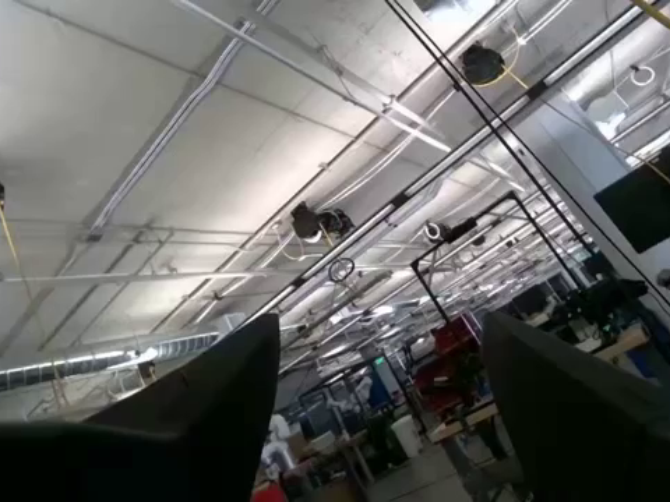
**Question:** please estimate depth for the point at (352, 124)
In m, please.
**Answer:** About 3.363 m.

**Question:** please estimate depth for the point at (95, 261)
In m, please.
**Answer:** About 3.399 m.

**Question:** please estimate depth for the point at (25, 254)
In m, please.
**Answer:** About 3.005 m.

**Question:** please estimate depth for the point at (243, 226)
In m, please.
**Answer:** About 3.924 m.

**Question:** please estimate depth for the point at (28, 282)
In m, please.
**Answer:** About 3.206 m.

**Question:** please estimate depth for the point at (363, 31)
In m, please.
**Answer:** About 2.688 m.

